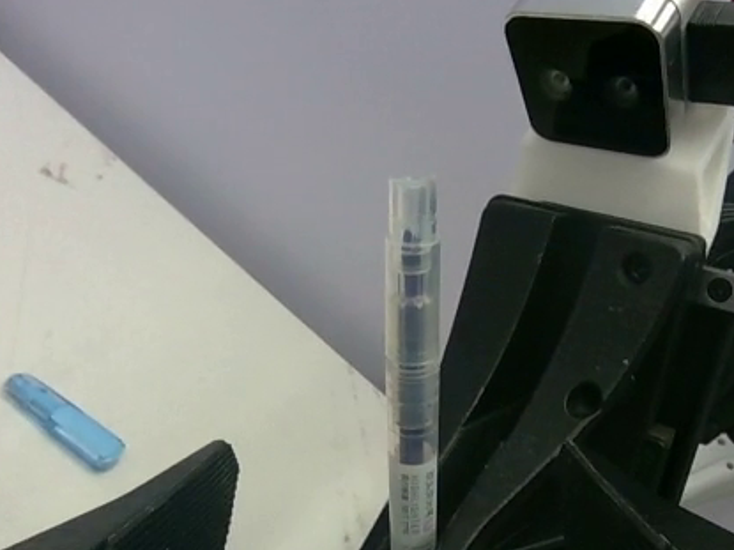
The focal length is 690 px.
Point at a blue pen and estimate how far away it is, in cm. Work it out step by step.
Position in the image: (71, 427)
Endpoints: (9, 377), (116, 461)
Size in the image = √((116 − 9)² + (461 − 377)²) = 136 px
Physical size ≈ 8.7 cm
Depth = focal length × physical size ÷ size in the image = 690 × 8.7 ÷ 136 = 44.1 cm
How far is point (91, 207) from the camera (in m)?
0.63
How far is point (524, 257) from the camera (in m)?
0.18
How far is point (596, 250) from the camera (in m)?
0.17
